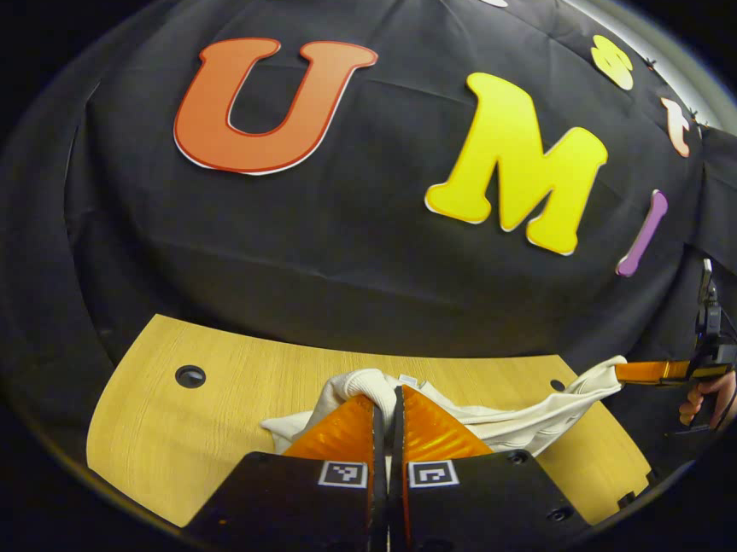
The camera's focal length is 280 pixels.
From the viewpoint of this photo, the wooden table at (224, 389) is 14 in away.
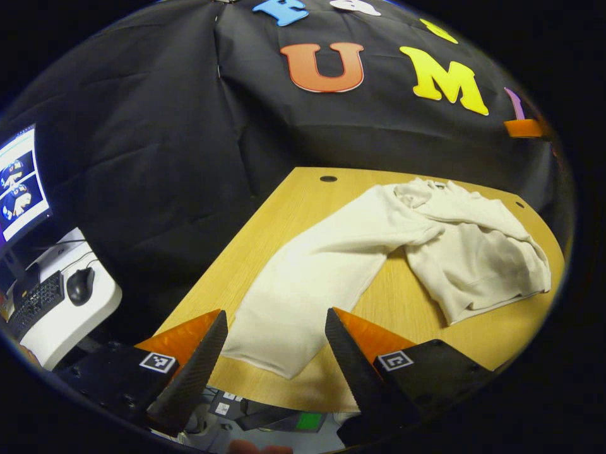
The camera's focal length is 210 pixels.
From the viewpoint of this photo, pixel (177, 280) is 27 in away.
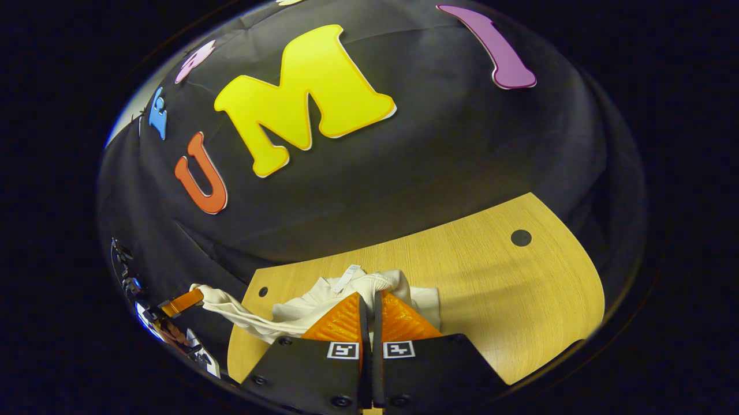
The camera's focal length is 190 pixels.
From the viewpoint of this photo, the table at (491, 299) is 11 in away.
